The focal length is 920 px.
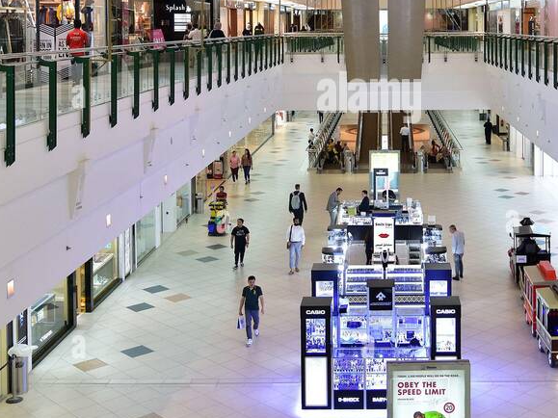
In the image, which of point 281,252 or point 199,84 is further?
point 281,252

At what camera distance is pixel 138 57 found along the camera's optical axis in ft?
49.7

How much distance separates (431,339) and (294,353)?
10.2 ft

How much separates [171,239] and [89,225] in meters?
17.3

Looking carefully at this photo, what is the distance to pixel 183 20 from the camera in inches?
1366

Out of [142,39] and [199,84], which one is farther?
[142,39]

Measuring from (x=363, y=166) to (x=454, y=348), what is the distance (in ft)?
91.7

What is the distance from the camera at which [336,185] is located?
131 ft

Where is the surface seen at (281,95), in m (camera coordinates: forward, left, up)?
(35.72, -0.12, 4.40)

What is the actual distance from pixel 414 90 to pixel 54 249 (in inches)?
1003

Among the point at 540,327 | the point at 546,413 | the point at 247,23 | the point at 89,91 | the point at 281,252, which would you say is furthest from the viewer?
the point at 247,23

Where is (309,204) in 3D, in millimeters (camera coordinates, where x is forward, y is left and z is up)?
(35570, -1203, 180)

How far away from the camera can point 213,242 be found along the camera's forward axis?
29918 millimetres

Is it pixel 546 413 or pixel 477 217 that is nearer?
pixel 546 413

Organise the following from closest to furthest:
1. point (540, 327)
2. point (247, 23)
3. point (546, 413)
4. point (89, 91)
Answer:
point (89, 91) < point (546, 413) < point (540, 327) < point (247, 23)

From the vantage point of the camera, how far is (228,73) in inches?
946

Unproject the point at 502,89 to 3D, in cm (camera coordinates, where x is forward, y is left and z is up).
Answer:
(3101, -768, 412)

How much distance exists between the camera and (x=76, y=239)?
12526 mm

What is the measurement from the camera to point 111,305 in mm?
23057

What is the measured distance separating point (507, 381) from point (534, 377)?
1.92 feet

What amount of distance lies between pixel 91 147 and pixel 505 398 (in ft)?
28.8

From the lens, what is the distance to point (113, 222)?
14.4m

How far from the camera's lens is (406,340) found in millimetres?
17494
